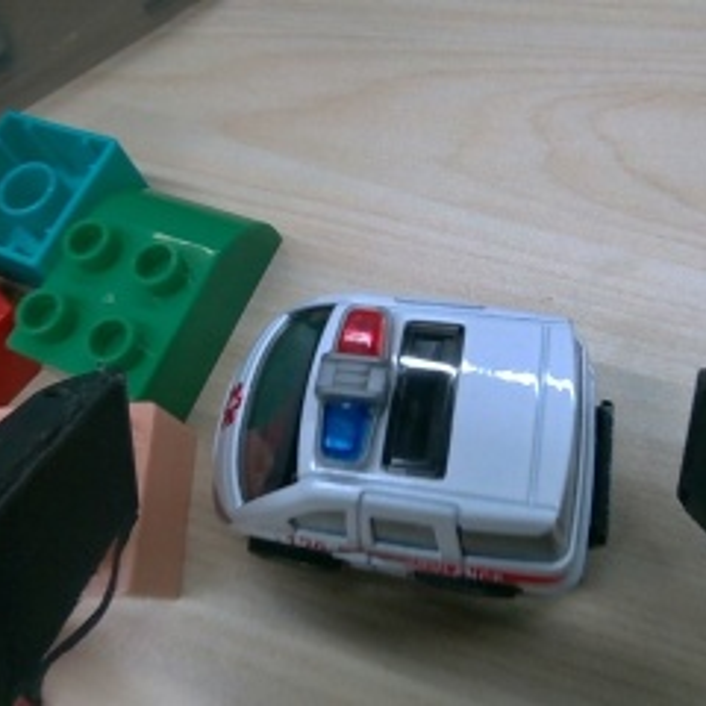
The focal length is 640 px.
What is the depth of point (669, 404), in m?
0.115
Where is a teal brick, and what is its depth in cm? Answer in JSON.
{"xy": [30, 183], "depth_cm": 13.7}
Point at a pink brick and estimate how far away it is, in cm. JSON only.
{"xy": [160, 498], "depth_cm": 11.1}
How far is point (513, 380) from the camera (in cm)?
8.3
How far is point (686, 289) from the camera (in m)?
0.123
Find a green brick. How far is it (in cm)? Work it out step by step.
Position in the image: (148, 289)
Edge pixels: (60, 244), (229, 334)
Apparent size = √((229 - 60)² + (334 - 244)²) = 191 px
True size ≈ 3.6 cm
Depth = focal length · true size / apparent size = 640 · 3.6 / 191 = 12.1 cm
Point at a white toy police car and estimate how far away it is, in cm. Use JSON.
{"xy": [422, 428], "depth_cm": 8.5}
